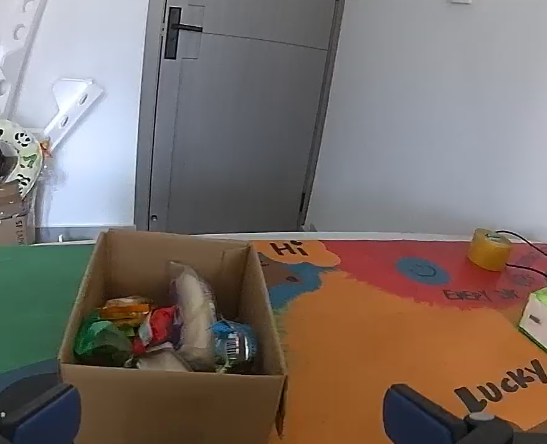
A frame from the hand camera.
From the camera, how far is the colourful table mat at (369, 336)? 1.7 ft.
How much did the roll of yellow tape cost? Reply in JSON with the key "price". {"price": "can't tell from the photo"}
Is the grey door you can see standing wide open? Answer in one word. No
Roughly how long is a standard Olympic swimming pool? An Olympic swimming pool is 50 metres long.
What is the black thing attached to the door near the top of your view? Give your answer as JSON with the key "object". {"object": "door handle"}
